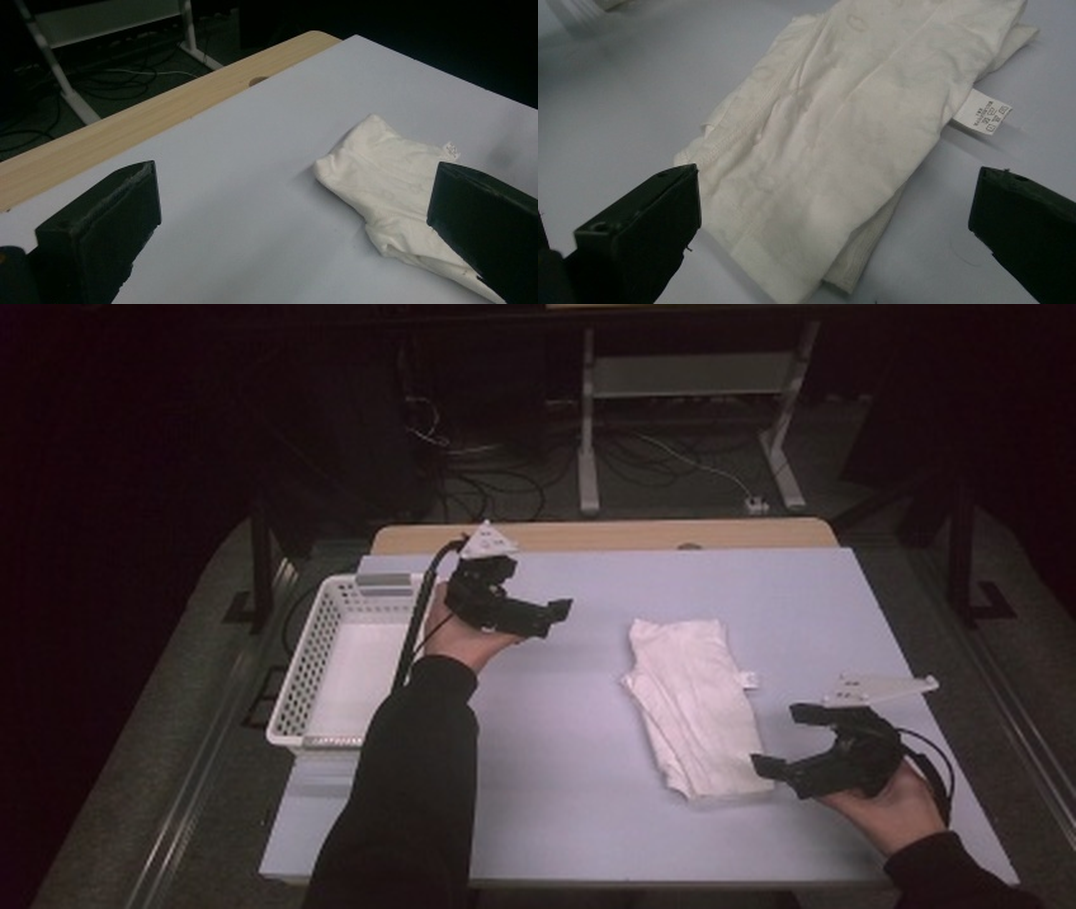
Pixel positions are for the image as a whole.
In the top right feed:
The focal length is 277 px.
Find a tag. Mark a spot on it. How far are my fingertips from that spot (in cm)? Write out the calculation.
Where the fingertips would meet: pixel (828, 168), depth ≈ 11.2 cm
Tag: pixel (986, 113), depth ≈ 15.4 cm
Forward = object depth - fingertip depth = 15.4 - 11.2 = 4.2 cm
Right of the fingertips ≈ 9.2 cm
Down from the fingertips ≈ -2.8 cm
Distance = √(forward² + right² + down²) = √(4.2² + 9.2² + (-2.8)²) = 10.5 cm
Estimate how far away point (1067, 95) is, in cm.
17.2
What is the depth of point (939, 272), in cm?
13.3
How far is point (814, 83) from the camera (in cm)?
19.0
